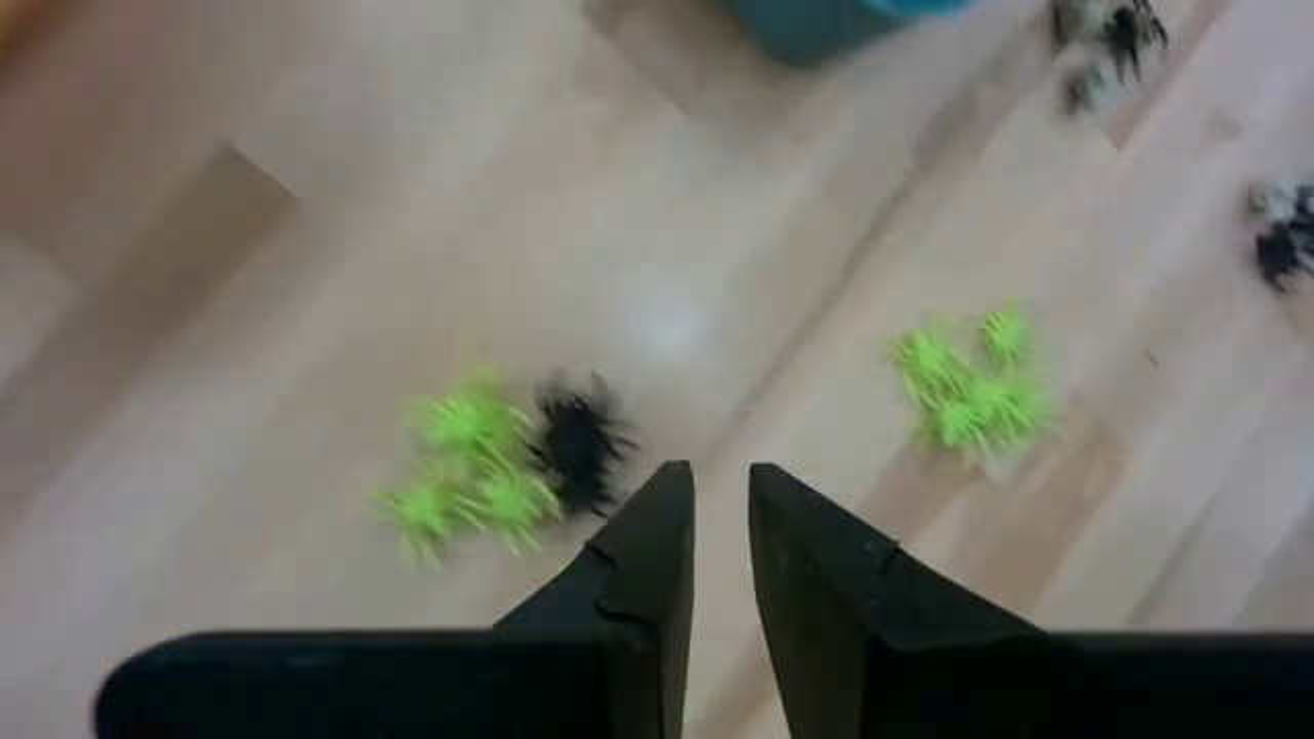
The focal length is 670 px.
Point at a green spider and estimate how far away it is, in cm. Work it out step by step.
Location: (1007, 327)
Opposite edges: (1006, 308), (1006, 366)
Span in the image = 366 - 308 = 58 px
Real span ≈ 2.1 cm
Depth = focal length × real span / span in the image = 670 × 2.1 / 58 = 24.3 cm
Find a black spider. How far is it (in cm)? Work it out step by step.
Location: (582, 448)
Opposite edges: (550, 381), (609, 503)
Span in the image = √((609 - 550)² + (503 - 381)²) = 136 px
Real span ≈ 4.2 cm
Depth = focal length × real span / span in the image = 670 × 4.2 / 136 = 20.7 cm
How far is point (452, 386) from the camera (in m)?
0.196
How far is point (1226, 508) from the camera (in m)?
0.275
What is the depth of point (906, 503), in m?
0.237
